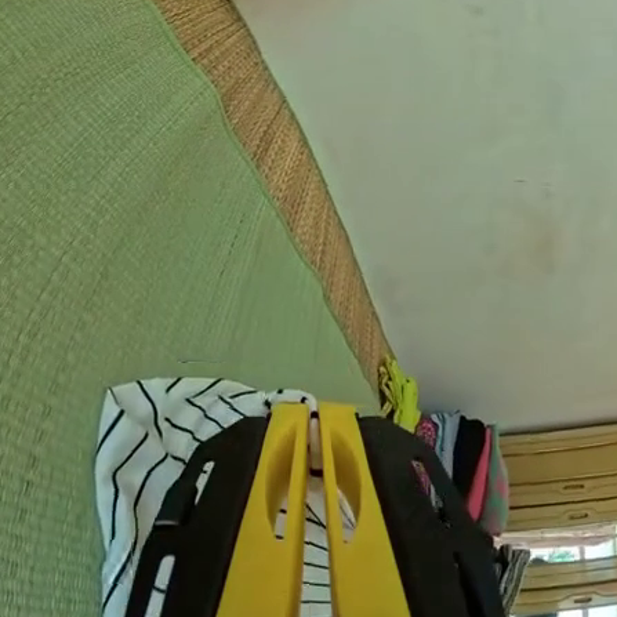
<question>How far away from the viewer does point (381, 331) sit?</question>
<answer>approximately 1.294 m</answer>
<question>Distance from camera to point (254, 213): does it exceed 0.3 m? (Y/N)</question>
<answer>Y</answer>
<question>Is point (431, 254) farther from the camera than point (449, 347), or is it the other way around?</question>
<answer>point (449, 347)</answer>
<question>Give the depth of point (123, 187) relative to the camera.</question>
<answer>approximately 0.330 m</answer>
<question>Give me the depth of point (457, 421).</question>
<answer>approximately 1.485 m</answer>
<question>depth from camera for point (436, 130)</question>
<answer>approximately 0.801 m</answer>
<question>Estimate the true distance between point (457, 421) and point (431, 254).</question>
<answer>approximately 0.790 m</answer>
